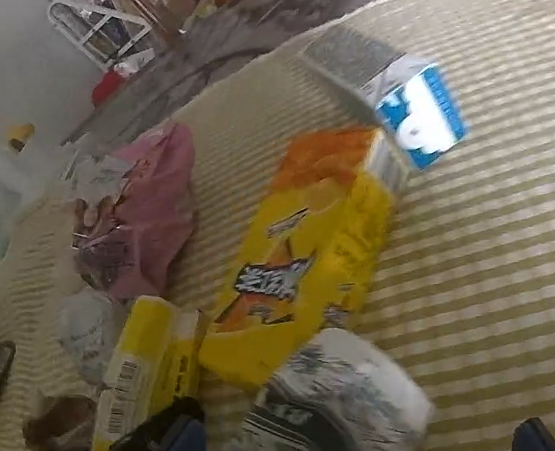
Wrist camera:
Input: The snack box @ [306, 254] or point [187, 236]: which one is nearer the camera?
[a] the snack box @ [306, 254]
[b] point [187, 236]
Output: a
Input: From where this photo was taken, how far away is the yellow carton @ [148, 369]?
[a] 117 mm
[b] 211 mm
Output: b
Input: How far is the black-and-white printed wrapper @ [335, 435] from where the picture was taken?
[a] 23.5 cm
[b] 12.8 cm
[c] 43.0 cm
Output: b
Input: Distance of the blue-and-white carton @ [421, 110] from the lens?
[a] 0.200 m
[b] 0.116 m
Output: a
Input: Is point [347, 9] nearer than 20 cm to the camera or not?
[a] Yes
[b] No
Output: b
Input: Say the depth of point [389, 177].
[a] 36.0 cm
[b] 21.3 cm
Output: b
